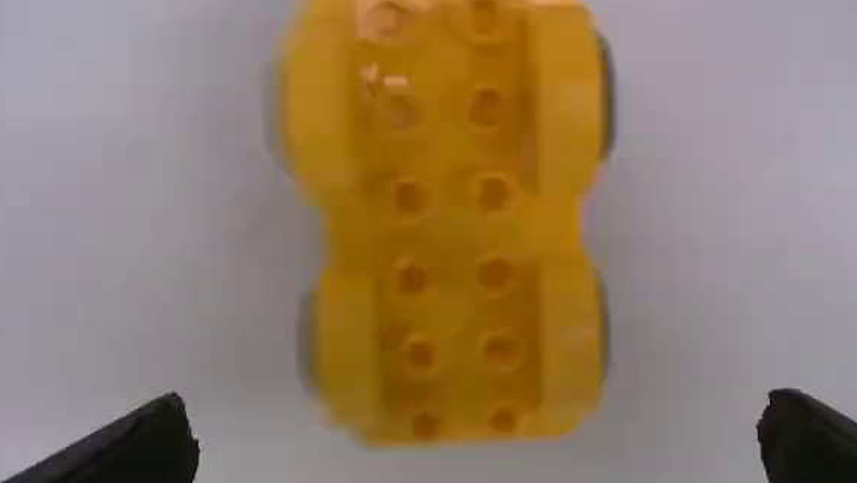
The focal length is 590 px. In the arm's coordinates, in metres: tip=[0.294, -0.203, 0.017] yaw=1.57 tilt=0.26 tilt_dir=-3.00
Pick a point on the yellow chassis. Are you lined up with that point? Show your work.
Yellow chassis: at (450, 223)
Spot straight below the gripper: (483, 357)
Gap right in the image ~ -0.006 m
Gap up in the image ~ 0.028 m
Image right, in the arm's axes = (cos(yaw), sin(yaw)) = (cos(1.57), sin(1.57)) = (0.001, 1.000)
Image up, in the arm's axes = (-sin(yaw), cos(yaw)) = (-1.000, 0.001)
Move = gap right * image right + gap up * image up = -0.006 * (0.001, 1.000) + 0.028 * (-1.000, 0.001) = (-0.028, -0.006) m
New position = tip + move = (0.294, -0.203) + (-0.028, -0.006) = (0.266, -0.209) m
Length of the move = sqrt((-0.028)**2 + (-0.006)**2) = 0.029 m
Lined up (within 0.02 m)? 0.029 >= 0.02, so no
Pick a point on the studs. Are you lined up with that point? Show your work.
Studs: at (493, 274)
Spot straight below the gripper: (483, 357)
Gap right in the image ~ 0.002 m
Gap up in the image ~ 0.017 m
Image right, in the arm's axes = (cos(yaw), sin(yaw)) = (cos(1.57), sin(1.57)) = (0.001, 1.000)
Image up, in the arm's axes = (-sin(yaw), cos(yaw)) = (-1.000, 0.001)
Move = gap right * image right + gap up * image up = 0.002 * (0.001, 1.000) + 0.017 * (-1.000, 0.001) = (-0.017, 0.002) m
New position = tip + move = (0.294, -0.203) + (-0.017, 0.002) = (0.277, -0.201) m
Length of the move = sqrt((-0.017)**2 + 0.002**2) = 0.017 m
Lined up (within 0.02 m)? 0.017 < 0.02, so yes
